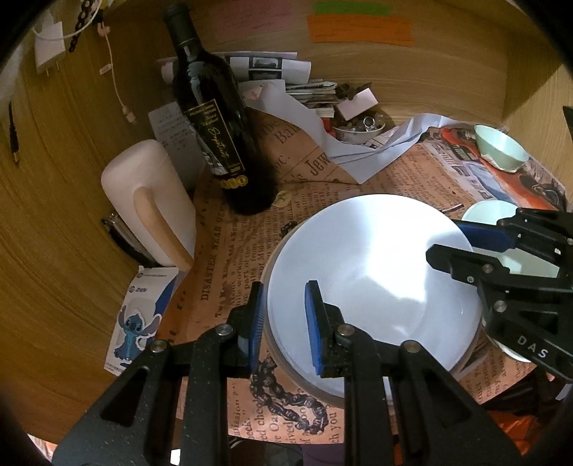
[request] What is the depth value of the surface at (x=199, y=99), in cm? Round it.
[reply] ~18 cm
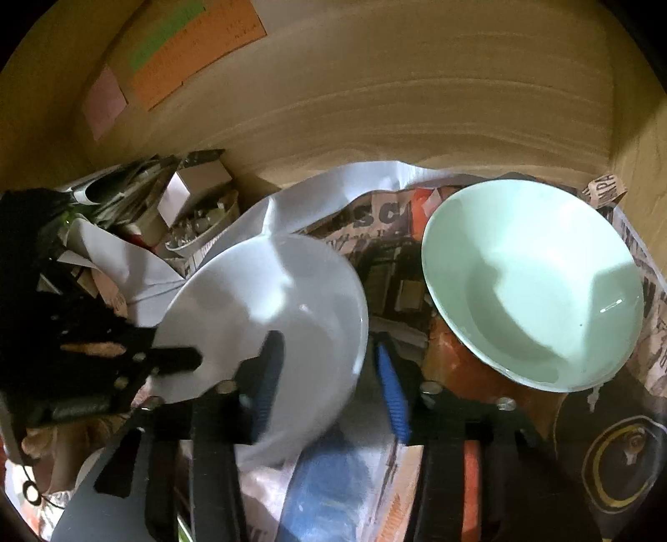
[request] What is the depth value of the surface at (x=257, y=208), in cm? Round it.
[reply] ~23 cm
